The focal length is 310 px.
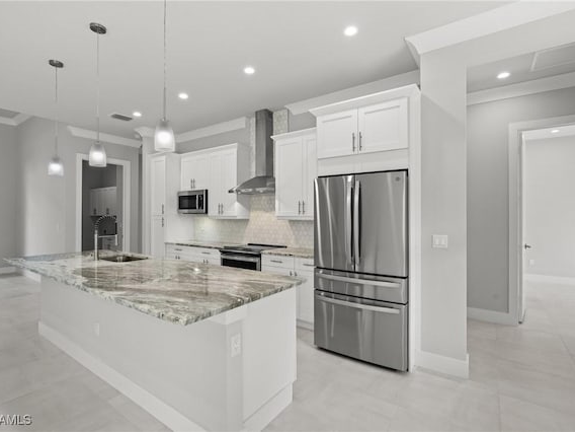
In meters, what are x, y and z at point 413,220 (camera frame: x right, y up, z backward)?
(1.12, -0.04, -2.74)

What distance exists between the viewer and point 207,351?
182 centimetres

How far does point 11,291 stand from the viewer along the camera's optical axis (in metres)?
5.33

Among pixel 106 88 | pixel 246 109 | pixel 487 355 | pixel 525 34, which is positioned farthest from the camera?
pixel 246 109

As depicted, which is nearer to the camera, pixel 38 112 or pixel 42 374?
pixel 42 374

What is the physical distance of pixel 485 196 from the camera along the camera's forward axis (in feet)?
13.1

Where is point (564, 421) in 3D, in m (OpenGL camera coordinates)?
(1.83, -1.35, -2.05)

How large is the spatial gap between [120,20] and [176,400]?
116 inches

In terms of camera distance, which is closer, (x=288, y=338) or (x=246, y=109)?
(x=288, y=338)

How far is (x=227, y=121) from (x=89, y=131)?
2.91 m

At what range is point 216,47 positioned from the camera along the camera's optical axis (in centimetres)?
296

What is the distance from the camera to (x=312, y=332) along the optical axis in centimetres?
361

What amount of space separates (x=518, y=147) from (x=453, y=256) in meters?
2.17

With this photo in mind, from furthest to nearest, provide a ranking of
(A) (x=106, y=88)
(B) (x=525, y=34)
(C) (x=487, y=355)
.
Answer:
(A) (x=106, y=88)
(C) (x=487, y=355)
(B) (x=525, y=34)

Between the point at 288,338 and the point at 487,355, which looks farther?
the point at 487,355

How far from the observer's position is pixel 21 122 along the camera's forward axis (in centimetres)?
657

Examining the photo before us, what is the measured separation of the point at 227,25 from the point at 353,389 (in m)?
3.17

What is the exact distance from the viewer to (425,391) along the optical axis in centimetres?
239

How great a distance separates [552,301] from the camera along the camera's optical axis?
190 inches

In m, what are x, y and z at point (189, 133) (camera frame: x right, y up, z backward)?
(-1.89, 1.60, -5.94)

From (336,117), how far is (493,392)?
2.70 m

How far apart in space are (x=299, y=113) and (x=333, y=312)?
283 centimetres

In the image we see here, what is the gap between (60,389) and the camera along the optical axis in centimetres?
239
